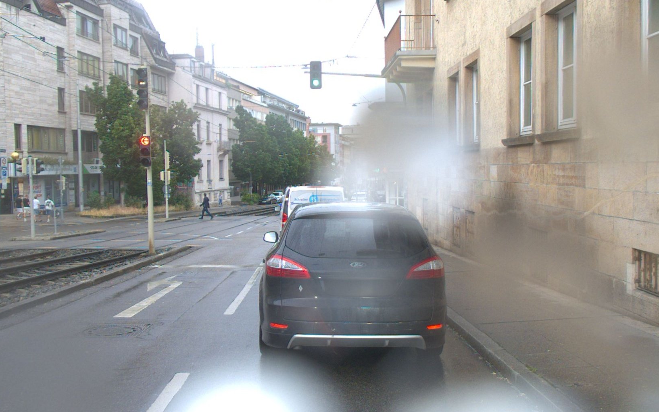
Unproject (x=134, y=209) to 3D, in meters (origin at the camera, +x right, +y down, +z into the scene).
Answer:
(-16.37, 0.30, 54.87)

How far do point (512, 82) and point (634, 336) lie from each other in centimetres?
643

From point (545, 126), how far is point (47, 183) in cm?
5219

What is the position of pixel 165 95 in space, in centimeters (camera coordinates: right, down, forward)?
(-1780, -1142, 7050)

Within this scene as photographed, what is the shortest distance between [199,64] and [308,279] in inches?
2918

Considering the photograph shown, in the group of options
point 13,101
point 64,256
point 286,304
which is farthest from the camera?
point 13,101

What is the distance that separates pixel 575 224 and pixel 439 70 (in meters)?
9.94

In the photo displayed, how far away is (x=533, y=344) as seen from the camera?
634cm

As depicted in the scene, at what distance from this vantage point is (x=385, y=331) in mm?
5458

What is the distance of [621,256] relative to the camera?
7714mm

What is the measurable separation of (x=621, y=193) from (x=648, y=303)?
4.22ft

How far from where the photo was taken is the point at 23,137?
1893 inches

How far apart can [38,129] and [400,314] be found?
168 feet

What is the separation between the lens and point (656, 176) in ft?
22.7

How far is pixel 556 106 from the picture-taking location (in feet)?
32.7

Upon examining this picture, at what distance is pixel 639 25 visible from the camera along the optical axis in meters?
7.43

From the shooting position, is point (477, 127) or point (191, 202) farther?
point (191, 202)

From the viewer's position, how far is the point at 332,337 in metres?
5.43

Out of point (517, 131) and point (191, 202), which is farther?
point (191, 202)

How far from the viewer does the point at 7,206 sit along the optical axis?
168ft

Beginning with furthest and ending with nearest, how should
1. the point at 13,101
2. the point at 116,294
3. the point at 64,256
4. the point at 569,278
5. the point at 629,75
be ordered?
the point at 13,101
the point at 64,256
the point at 116,294
the point at 569,278
the point at 629,75

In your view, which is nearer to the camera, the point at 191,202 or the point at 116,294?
the point at 116,294

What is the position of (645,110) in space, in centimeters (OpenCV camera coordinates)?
(362, -105, 746)
